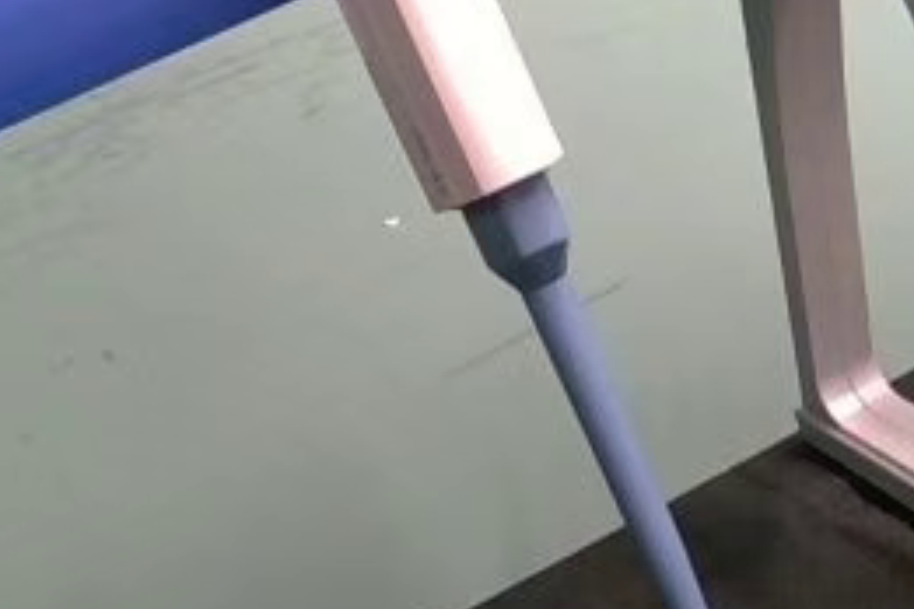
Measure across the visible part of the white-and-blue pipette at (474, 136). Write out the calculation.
Physical span ≈ 2.4 cm
Edge pixels: (415, 165), (541, 105)
Apparent span = √((541 - 415)² + (165 - 105)²) = 140 px
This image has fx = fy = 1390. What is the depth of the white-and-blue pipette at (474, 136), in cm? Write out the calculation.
Depth = focal length × physical span / apparent span = 1390 × 2.4 / 140 = 23.8 cm
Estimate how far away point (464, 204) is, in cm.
23.2
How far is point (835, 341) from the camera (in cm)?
41.4
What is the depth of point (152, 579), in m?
0.721
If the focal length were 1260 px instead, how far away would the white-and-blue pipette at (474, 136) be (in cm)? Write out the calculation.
Depth = focal length × physical span / apparent span = 1260 × 2.4 / 140 = 21.6 cm
